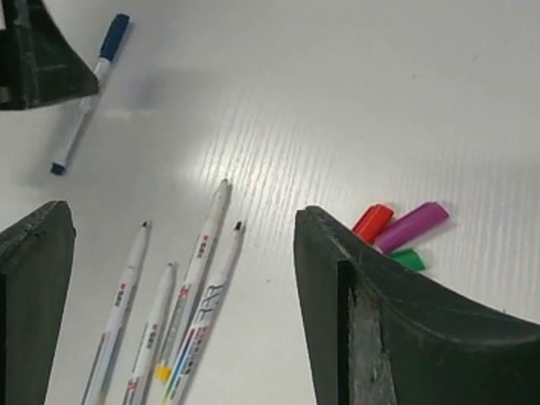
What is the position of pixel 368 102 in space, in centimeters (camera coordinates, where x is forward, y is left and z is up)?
(38.6, -6.2, 6.4)

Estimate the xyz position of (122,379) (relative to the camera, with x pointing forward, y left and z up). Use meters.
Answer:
(0.378, 0.093, -0.110)

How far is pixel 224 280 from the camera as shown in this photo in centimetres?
37.3

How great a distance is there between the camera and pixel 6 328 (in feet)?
0.32

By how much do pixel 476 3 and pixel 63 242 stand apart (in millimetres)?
335

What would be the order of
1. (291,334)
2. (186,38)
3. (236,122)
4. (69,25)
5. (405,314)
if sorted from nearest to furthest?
1. (405,314)
2. (291,334)
3. (236,122)
4. (186,38)
5. (69,25)

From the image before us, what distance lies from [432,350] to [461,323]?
1.8 centimetres

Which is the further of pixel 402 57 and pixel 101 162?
pixel 101 162

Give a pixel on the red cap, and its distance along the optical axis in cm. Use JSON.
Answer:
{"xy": [370, 223], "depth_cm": 35.2}

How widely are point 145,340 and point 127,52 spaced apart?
0.23 m

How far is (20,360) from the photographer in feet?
0.35

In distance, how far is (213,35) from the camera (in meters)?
0.44

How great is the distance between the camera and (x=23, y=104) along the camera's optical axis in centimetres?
34.6

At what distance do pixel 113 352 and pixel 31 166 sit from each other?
0.547 feet

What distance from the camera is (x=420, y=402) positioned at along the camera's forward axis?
64 millimetres

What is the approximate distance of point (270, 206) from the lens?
15.10 inches

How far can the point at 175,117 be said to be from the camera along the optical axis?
0.43m

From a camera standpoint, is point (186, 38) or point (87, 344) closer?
point (87, 344)
